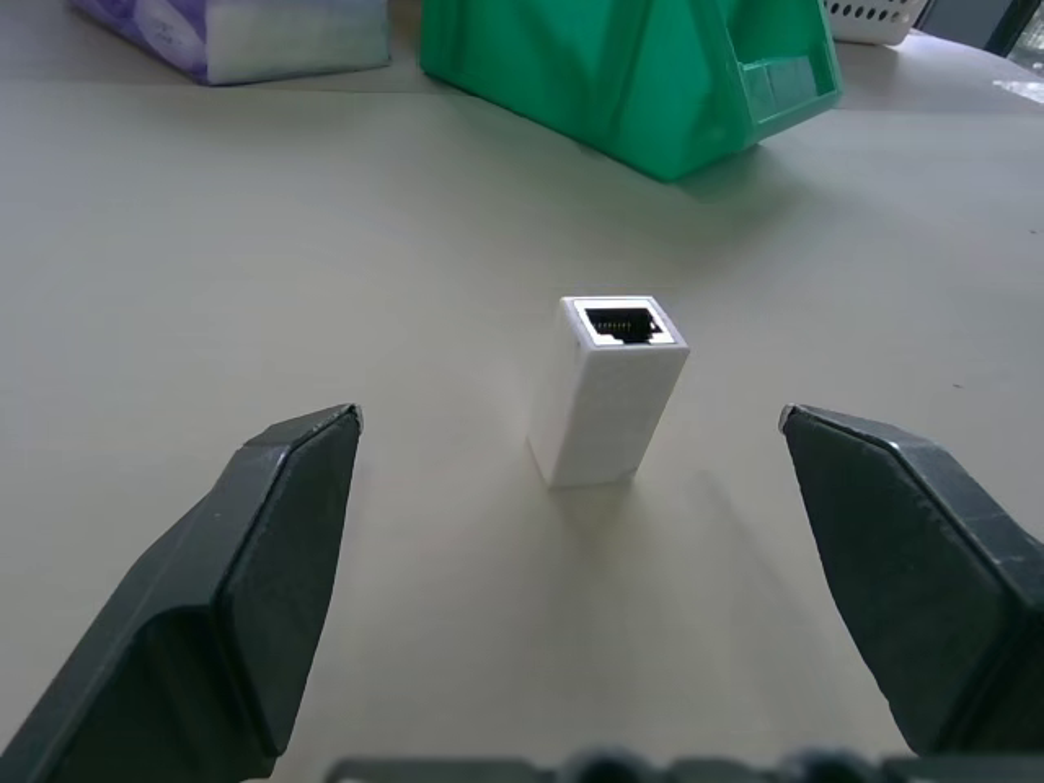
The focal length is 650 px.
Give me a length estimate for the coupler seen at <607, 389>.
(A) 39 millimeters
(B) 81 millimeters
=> (A) 39 millimeters
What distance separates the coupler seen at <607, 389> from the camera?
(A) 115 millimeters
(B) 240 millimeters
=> (A) 115 millimeters
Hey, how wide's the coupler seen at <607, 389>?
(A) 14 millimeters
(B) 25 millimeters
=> (B) 25 millimeters
